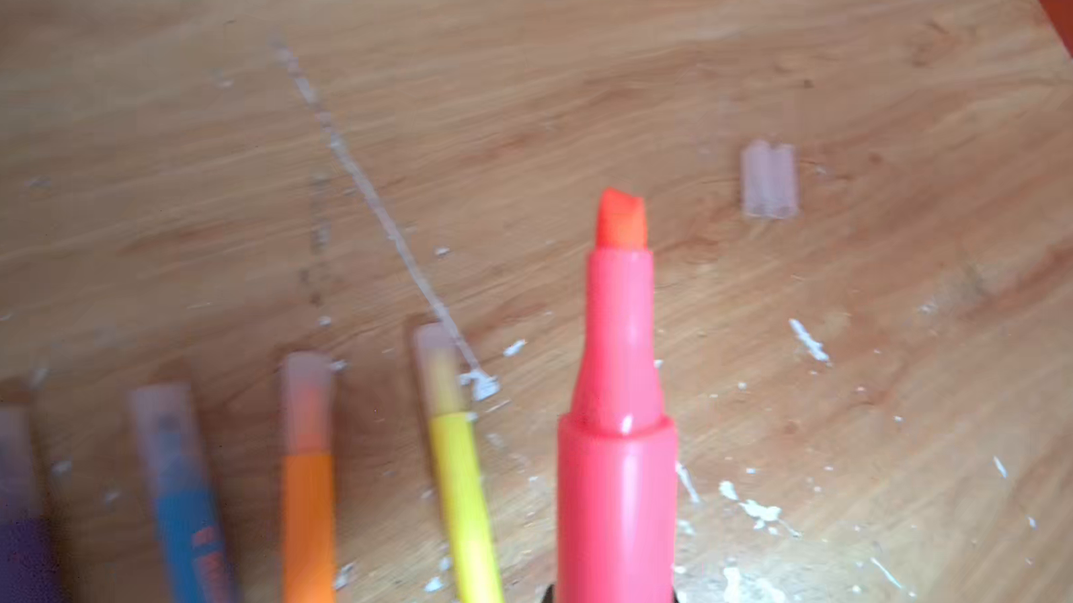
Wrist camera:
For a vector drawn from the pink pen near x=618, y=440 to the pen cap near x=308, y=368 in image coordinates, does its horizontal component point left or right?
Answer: left
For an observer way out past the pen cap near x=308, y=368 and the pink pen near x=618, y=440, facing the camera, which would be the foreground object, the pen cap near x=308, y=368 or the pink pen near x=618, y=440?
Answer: the pen cap
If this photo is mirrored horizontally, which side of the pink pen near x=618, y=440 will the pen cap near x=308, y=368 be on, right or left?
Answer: right
